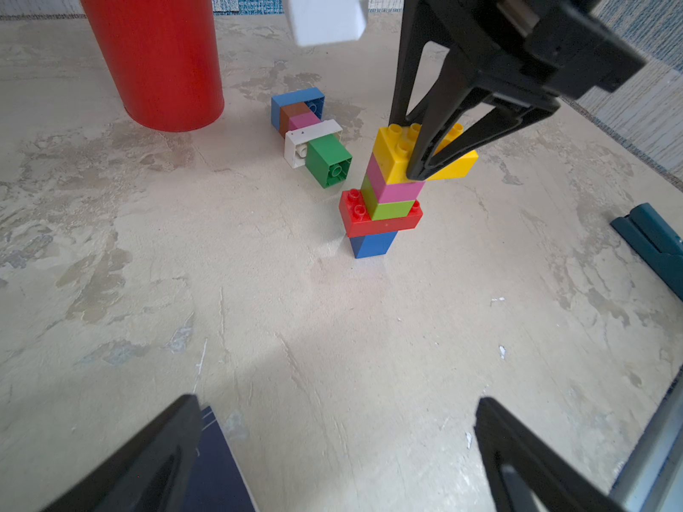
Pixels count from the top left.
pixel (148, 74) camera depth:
10.3 inches
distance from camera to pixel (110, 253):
9.0 inches
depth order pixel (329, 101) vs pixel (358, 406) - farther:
pixel (329, 101)
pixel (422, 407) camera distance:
8.6 inches
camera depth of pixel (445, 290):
10.8 inches
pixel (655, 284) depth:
13.4 inches
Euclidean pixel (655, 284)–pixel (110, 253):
22.4 inches
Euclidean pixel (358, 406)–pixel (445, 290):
5.1 inches
